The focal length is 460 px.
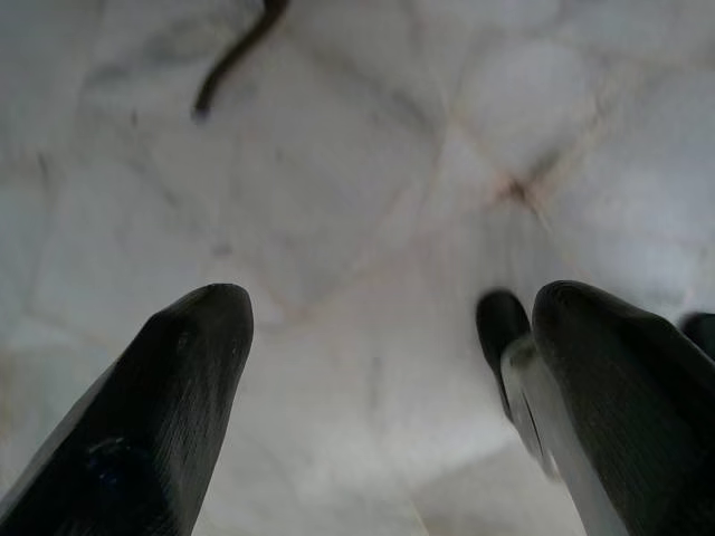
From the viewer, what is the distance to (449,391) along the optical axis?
26.00 inches

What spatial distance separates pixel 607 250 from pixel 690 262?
10.5 centimetres

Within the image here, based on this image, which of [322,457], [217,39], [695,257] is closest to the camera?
[695,257]

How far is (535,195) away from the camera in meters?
0.646

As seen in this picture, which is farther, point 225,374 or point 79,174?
point 79,174

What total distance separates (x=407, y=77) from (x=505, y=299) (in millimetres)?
364

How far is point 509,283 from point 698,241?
0.250 m

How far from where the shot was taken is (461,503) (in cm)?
65.6

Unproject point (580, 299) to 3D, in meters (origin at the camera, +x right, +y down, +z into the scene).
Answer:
(0.041, 0.006, 0.085)

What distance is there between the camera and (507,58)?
0.661 metres

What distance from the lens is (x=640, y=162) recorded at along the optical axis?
622 millimetres

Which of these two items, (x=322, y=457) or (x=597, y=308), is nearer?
(x=597, y=308)

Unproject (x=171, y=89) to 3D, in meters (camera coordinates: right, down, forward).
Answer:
(-0.352, -0.331, 0.836)

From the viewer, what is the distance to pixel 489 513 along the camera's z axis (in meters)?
0.648

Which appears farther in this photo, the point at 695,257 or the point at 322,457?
the point at 322,457

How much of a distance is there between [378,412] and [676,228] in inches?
19.21

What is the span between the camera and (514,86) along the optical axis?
2.157 ft

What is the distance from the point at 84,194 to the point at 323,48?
52.1cm

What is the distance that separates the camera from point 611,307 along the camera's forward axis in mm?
81

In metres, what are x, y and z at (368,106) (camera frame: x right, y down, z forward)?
(0.010, -0.250, 0.700)

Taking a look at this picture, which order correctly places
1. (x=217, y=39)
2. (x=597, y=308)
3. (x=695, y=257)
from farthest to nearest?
(x=217, y=39)
(x=695, y=257)
(x=597, y=308)

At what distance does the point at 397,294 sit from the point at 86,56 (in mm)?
756

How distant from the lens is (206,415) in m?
0.076
